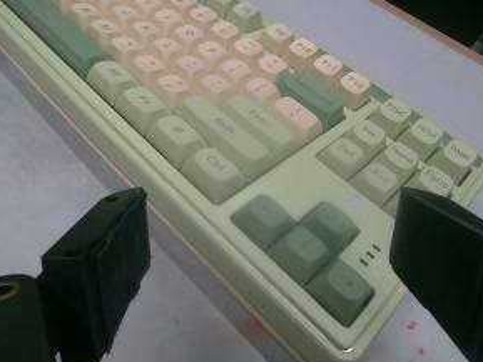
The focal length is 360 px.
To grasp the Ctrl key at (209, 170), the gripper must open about 2.2 cm.
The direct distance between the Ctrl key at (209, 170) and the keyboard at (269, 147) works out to 3.4 cm.
